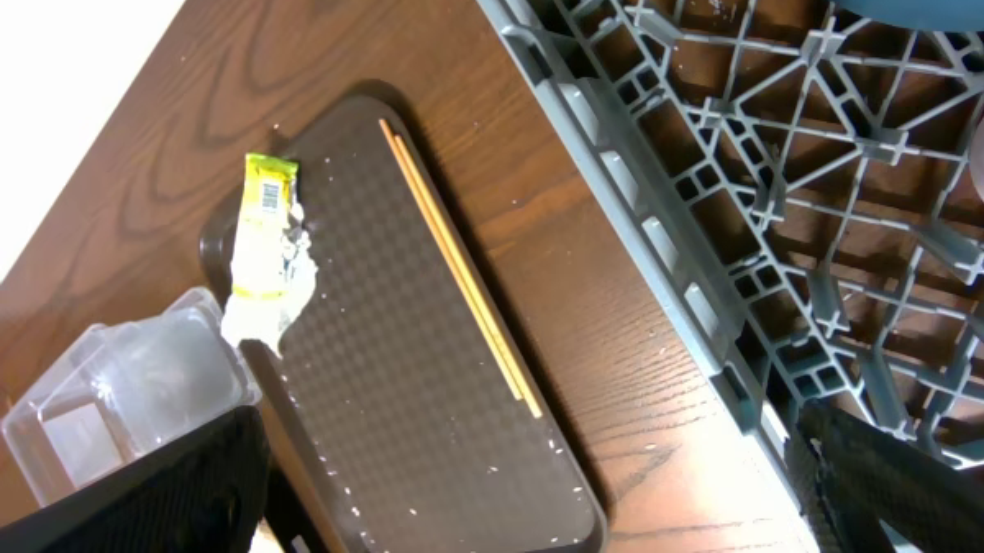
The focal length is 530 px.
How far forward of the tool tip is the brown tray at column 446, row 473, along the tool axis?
Roughly 27.3 cm.

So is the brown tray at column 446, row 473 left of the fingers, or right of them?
Left, that's it.

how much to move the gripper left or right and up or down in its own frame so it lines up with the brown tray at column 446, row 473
It's 6.6 cm left and 29.7 cm down in the gripper's frame.

